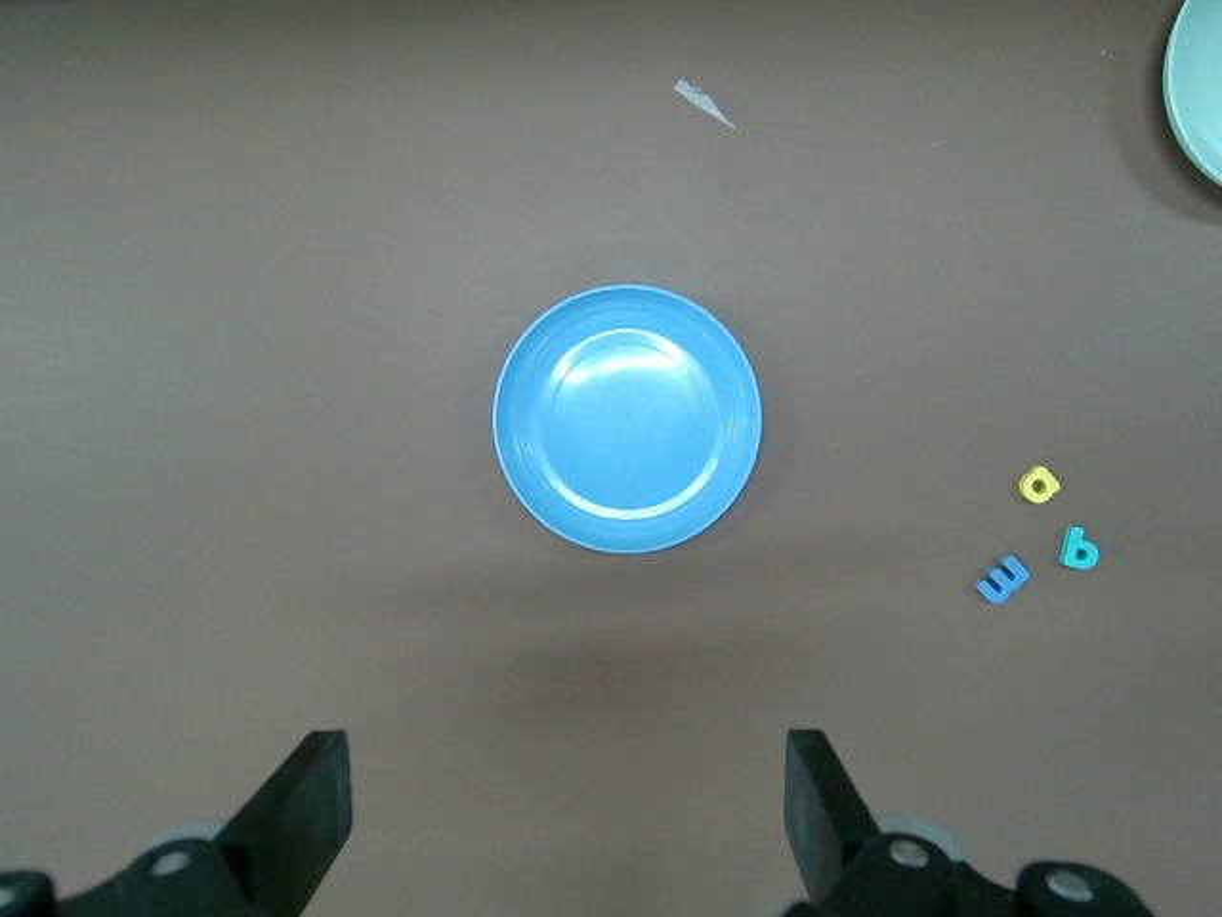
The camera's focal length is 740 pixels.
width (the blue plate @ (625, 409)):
7.8 inches
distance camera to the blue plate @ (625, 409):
22.1 inches
